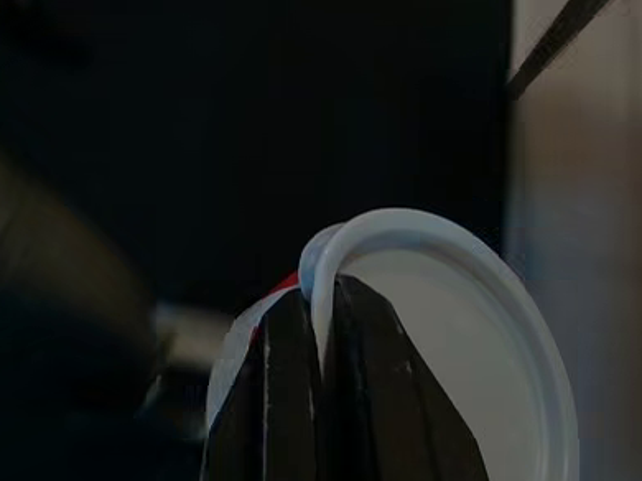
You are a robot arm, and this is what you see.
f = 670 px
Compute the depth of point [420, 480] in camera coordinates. The camera is 73 millimetres from point [420, 480].
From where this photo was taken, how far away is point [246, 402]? The camera is 79 millimetres from point [246, 402].
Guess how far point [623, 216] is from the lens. 929 millimetres from the camera.
